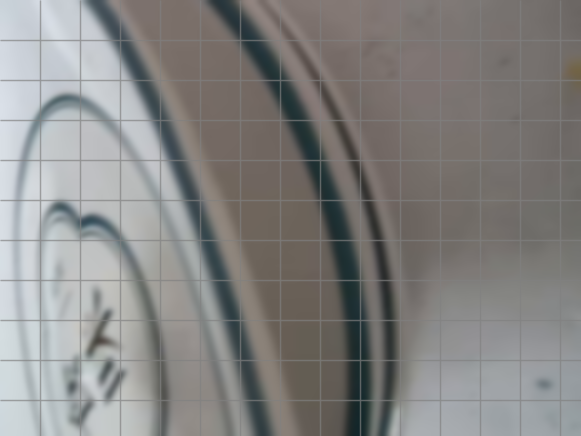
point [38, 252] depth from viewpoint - 136 millimeters
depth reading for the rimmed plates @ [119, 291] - 113 millimeters
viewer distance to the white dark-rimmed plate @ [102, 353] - 121 millimeters
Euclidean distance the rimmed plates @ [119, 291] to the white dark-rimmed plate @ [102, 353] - 17 millimeters
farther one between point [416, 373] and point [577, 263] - point [416, 373]
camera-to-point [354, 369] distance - 106 millimeters
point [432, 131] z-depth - 123 millimeters
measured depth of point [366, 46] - 125 millimeters
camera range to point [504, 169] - 119 millimeters
